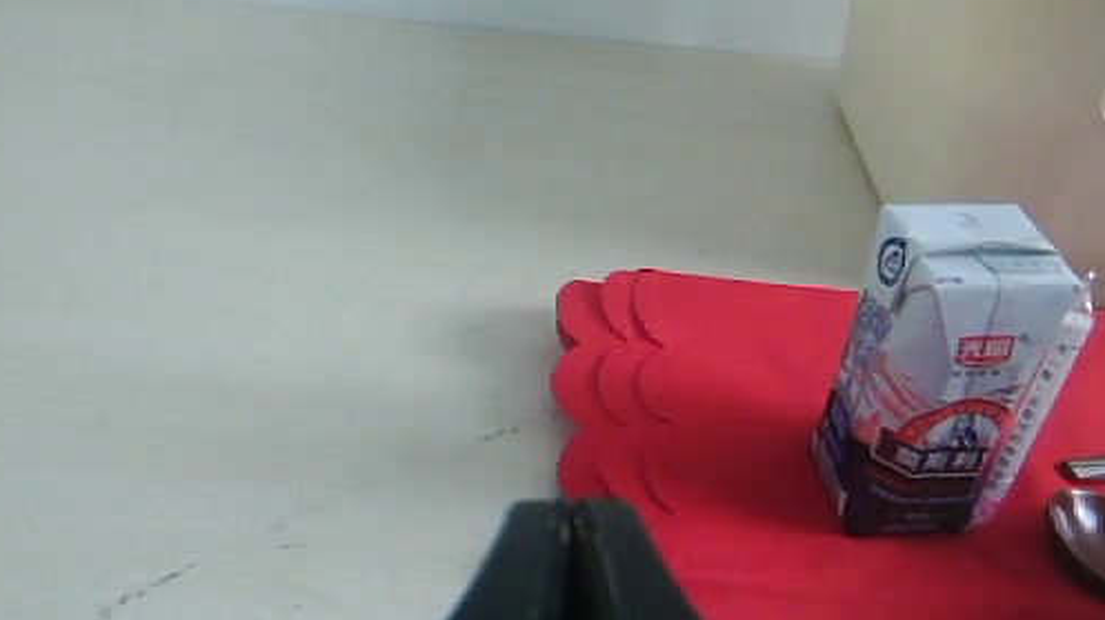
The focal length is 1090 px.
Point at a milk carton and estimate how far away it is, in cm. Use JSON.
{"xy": [970, 310], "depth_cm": 29.3}
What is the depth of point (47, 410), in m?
0.38
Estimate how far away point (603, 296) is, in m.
0.44
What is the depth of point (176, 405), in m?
0.39
